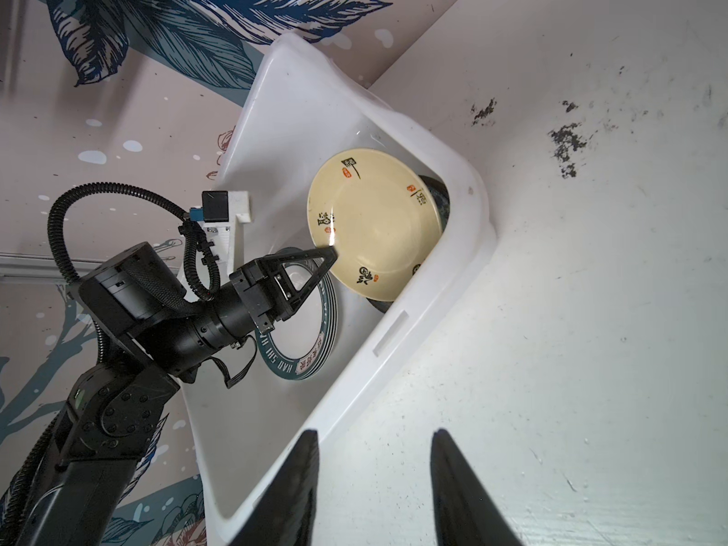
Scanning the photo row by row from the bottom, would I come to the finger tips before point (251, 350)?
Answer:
yes
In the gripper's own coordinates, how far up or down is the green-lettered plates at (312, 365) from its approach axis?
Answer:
21 centimeters down
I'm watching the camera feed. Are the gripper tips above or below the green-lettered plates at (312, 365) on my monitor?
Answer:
below
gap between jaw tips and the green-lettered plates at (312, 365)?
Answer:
34 centimeters
